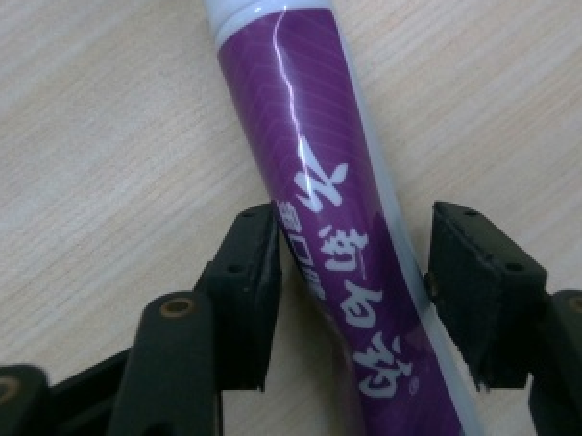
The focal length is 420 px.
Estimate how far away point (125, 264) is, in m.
0.108
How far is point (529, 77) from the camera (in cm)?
11.8
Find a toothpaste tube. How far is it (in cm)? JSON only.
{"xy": [279, 43], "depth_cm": 7.2}
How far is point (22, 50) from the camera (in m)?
0.105
